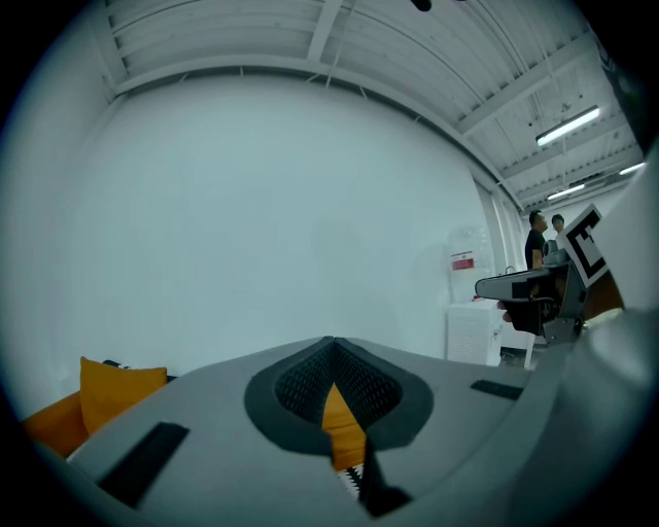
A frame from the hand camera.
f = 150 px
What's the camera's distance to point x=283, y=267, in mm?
625 mm
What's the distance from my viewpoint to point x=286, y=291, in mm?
615 mm
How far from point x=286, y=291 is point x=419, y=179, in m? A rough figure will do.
1.19 m
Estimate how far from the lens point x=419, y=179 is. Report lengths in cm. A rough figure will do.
100 cm
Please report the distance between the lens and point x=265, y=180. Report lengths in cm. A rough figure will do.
65 cm
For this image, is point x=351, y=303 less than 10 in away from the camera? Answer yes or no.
No
